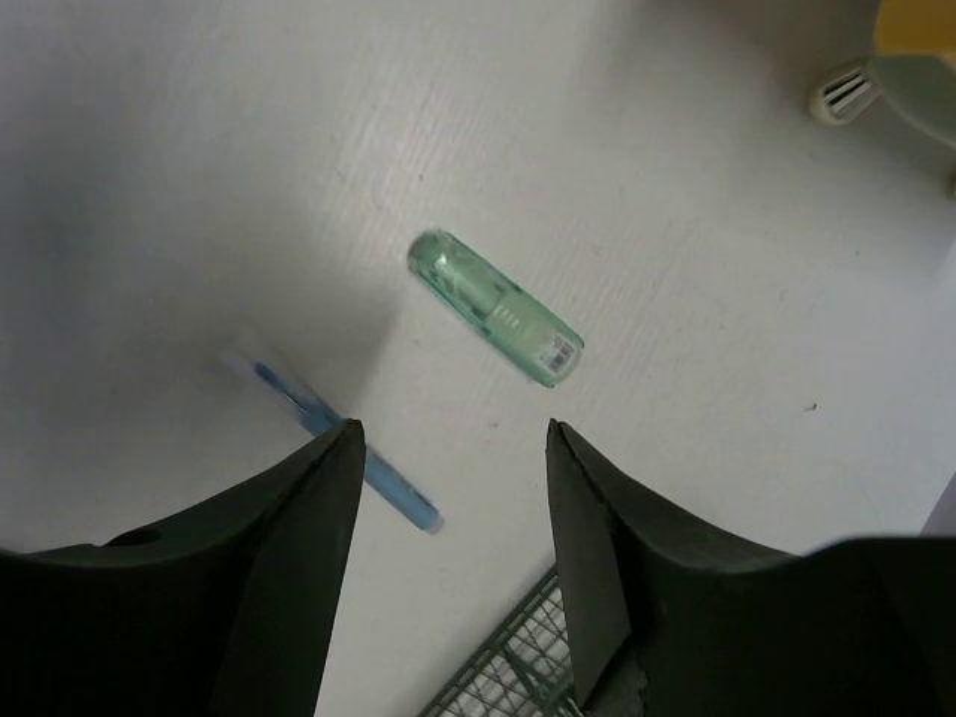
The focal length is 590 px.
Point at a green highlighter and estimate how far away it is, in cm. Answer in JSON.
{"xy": [505, 314], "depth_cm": 24.0}
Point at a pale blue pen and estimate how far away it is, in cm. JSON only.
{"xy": [317, 417], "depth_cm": 22.8}
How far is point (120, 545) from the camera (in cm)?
7.1
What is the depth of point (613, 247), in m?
0.261
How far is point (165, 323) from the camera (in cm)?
20.5
